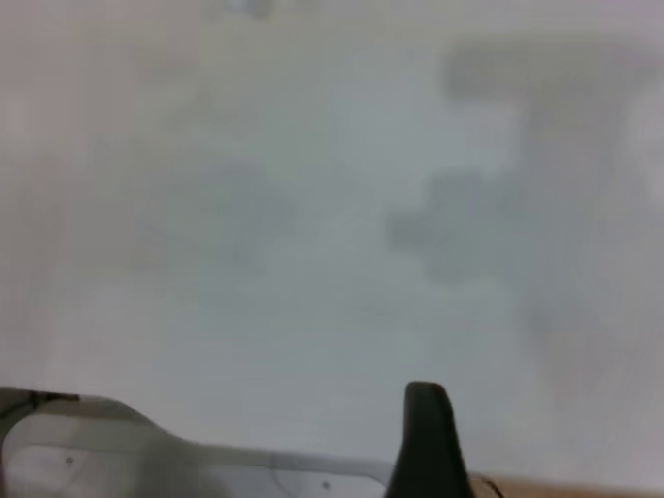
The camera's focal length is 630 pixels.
(1) Tell me how far into the scene the point at 172,304 sits, measured from the camera.
Solution: 382 millimetres.
(2) What's the distance from my viewpoint to the point at 279,332?
Solution: 376 millimetres.
(3) Say the depth of the point at 506,302.
Solution: 354 millimetres.
